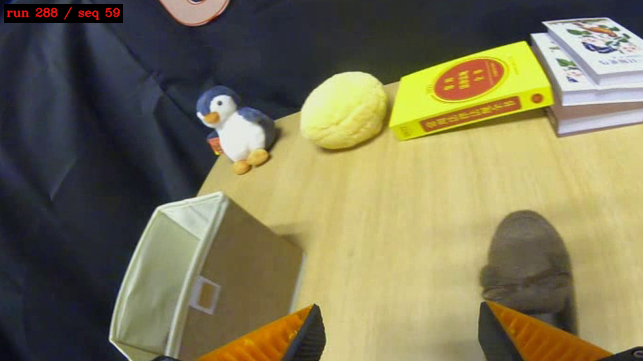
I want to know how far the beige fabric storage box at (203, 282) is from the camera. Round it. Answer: approximately 28 cm
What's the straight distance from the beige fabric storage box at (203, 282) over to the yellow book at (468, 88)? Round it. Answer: approximately 47 cm
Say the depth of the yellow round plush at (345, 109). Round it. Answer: approximately 49 cm
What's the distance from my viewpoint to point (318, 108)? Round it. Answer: approximately 51 cm
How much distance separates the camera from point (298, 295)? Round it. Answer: approximately 40 cm
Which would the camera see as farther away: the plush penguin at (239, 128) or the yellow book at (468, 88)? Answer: the plush penguin
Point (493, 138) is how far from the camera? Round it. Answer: approximately 39 cm
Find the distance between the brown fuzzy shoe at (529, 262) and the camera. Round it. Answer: approximately 20 cm
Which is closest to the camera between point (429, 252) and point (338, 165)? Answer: point (429, 252)
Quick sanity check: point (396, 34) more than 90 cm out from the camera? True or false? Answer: false
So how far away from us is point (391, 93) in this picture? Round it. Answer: approximately 62 cm
